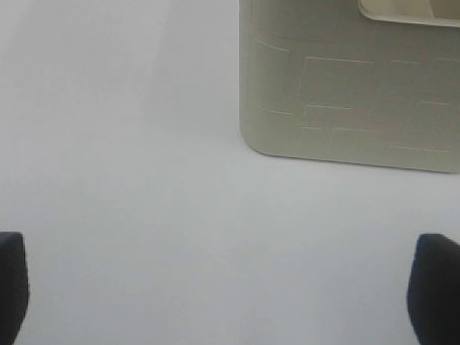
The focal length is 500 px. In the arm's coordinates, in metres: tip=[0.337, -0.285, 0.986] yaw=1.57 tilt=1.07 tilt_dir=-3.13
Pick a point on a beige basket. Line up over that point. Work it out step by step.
Beige basket: pixel (381, 65)
Spot straight below the gripper: below the picture
Offset right in the picture: about 0.113 m
Offset up in the picture: about 0.205 m
Picture right, in the arm's axes = (cos(yaw), sin(yaw)) = (cos(1.57), sin(1.57)) = (0.001, 1.000)
Picture up, in the arm's axes = (-sin(yaw), cos(yaw)) = (-1.000, 0.001)
Move = offset right * picture right + offset up * picture up = 0.113 * (0.001, 1.000) + 0.205 * (-1.000, 0.001) = (-0.205, 0.113) m
Target = tip + move = (0.337, -0.285) + (-0.205, 0.113) = (0.132, -0.172) m
Length of the move = sqrt((-0.205)^2 + 0.113^2) = 0.234 m
Lined up before the move (within 0.02 m)? 0.234 >= 0.02, so no
